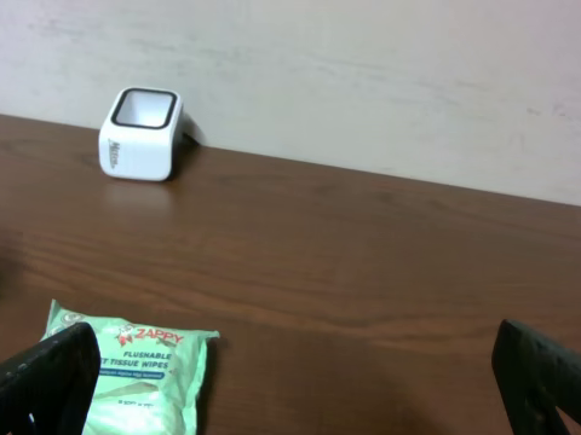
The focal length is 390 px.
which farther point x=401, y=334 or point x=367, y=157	Point x=367, y=157.
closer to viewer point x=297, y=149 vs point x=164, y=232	Point x=164, y=232.
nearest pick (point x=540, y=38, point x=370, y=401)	Point x=370, y=401.
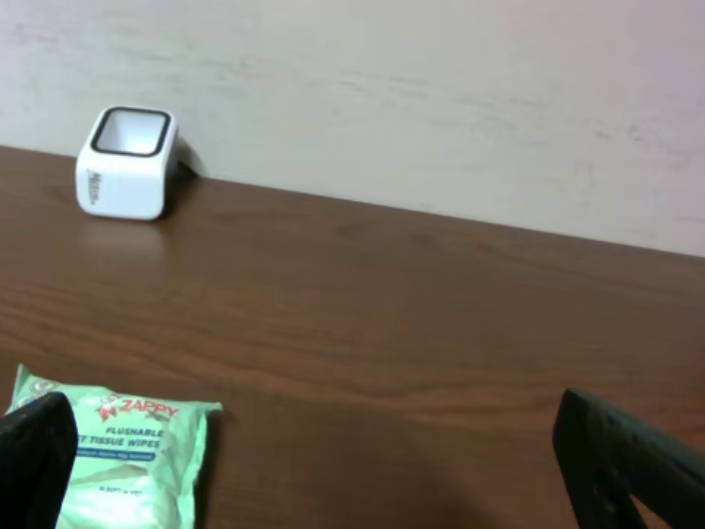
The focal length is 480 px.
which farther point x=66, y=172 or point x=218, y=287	Point x=66, y=172.
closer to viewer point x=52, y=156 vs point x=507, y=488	Point x=507, y=488.
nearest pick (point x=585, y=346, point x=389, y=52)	Point x=585, y=346.
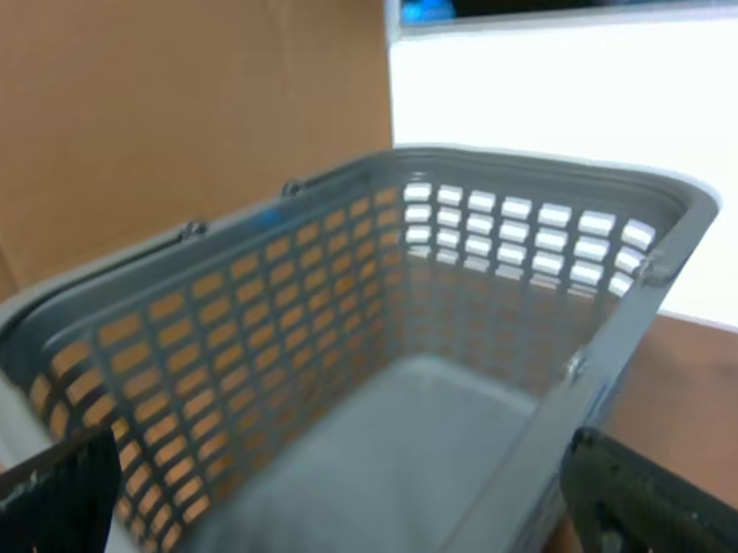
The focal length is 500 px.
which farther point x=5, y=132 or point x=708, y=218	Point x=5, y=132.
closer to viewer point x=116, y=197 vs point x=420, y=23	Point x=116, y=197.
